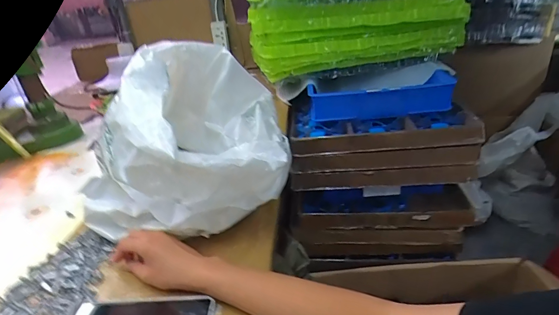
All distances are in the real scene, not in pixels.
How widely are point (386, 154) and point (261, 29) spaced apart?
0.47m

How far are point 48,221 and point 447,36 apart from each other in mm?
1075

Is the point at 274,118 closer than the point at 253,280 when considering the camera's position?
No

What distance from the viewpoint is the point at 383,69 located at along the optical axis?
101.7 centimetres

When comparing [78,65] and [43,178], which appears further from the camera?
[78,65]

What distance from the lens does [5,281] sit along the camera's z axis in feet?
1.50

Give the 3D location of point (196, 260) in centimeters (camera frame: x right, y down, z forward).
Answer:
(-10.1, 12.4, 41.8)

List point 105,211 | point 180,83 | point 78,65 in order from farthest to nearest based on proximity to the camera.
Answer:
point 78,65 > point 180,83 > point 105,211

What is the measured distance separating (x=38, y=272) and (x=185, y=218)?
0.708ft

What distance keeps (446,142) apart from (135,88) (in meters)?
0.71

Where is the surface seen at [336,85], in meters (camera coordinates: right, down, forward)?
(0.179, -0.224, 1.078)

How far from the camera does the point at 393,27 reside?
987 millimetres

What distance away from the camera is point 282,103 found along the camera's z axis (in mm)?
984

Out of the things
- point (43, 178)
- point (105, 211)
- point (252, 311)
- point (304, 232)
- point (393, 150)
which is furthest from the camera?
point (304, 232)

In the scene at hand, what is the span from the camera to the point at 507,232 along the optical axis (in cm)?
156.9

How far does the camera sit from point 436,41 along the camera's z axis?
3.345 feet

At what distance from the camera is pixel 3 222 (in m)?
0.59

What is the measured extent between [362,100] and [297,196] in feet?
1.00

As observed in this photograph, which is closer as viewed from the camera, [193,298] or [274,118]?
[193,298]

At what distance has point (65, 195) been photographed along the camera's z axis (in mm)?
634

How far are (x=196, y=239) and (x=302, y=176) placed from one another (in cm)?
45.8

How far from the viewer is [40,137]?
85.0 centimetres

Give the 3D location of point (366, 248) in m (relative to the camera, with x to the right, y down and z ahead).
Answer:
(0.243, 0.255, 0.971)
